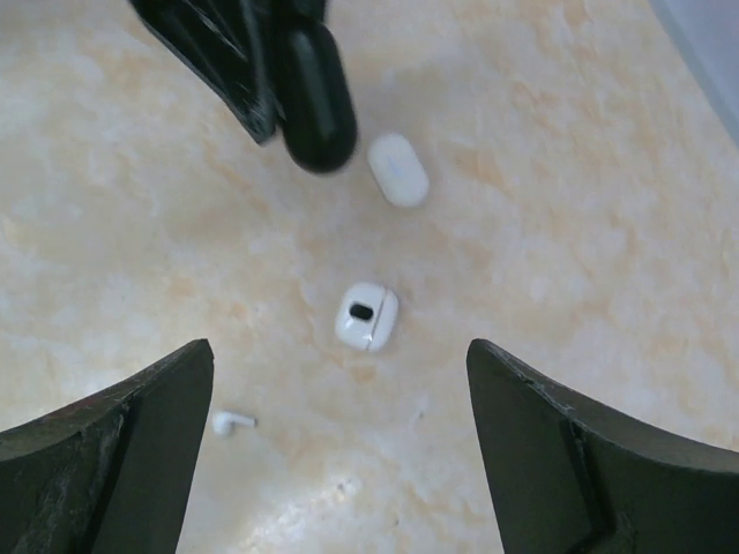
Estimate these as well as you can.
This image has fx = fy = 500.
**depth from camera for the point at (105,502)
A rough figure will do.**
8cm or so.

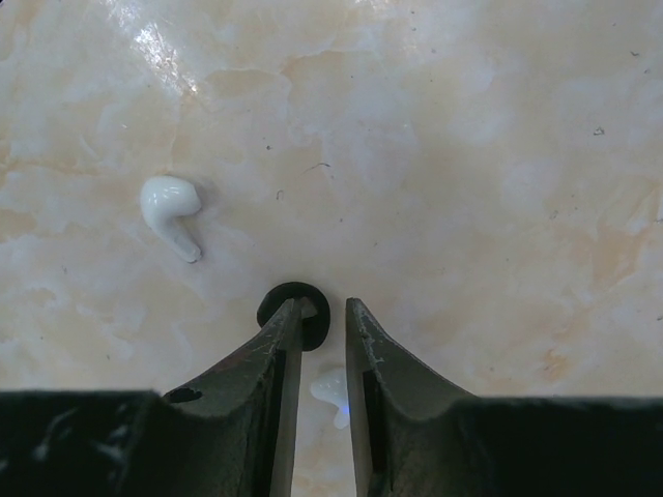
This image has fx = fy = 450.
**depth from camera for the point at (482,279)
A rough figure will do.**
16cm or so.

